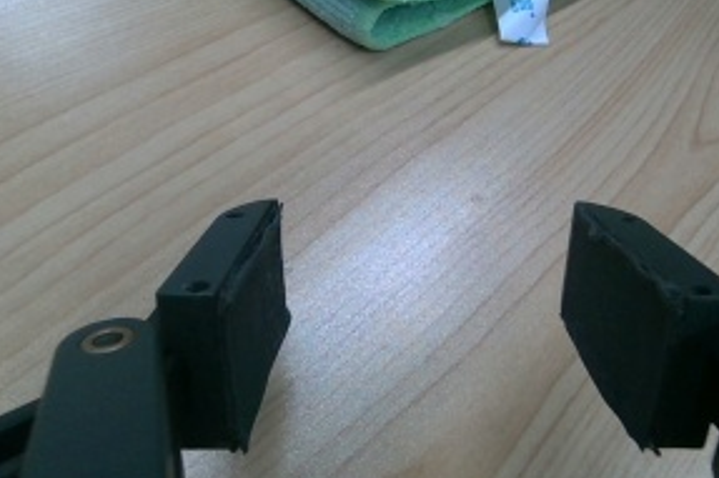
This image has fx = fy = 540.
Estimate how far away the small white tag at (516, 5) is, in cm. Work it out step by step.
Real size ~ 1.9 cm
Edges: (494, 5), (547, 5)
Size in pixels = 547 - 494 = 53 px
Depth = focal length * real size / size in pixels = 540 * 1.9 / 53 = 19.4 cm
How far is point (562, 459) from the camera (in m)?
0.11
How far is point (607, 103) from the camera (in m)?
0.18
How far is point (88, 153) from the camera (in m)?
0.14
